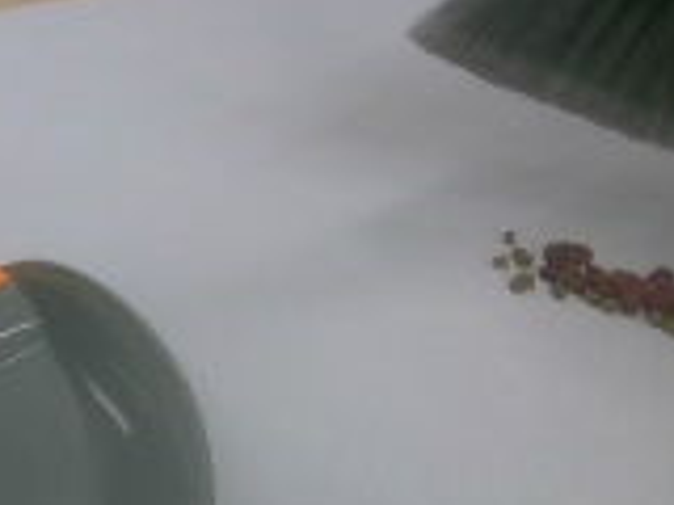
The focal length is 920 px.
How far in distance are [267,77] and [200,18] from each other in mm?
68

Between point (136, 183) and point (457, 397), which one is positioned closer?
point (457, 397)

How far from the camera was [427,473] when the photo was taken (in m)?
0.226

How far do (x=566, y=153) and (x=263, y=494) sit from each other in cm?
22.4

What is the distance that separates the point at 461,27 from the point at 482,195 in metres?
0.074

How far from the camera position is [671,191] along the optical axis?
1.213 feet

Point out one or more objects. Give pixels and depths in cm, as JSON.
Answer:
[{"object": "dustpan", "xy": [10, 502], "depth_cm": 19.3}]

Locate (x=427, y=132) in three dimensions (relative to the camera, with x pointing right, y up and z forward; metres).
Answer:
(0.035, 0.048, 0.378)

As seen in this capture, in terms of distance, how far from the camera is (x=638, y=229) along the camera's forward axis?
341mm

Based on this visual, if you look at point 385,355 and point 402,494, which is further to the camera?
point 385,355

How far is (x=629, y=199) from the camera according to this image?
0.358m

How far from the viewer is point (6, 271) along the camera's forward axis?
0.248 meters

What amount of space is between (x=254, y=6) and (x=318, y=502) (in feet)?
1.031

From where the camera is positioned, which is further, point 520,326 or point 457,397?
point 520,326

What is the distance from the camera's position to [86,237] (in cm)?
28.0

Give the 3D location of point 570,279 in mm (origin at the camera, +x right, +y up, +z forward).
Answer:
(73, -9, 306)

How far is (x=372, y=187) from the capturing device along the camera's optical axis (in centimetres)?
33.5

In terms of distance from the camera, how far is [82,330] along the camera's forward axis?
0.736ft
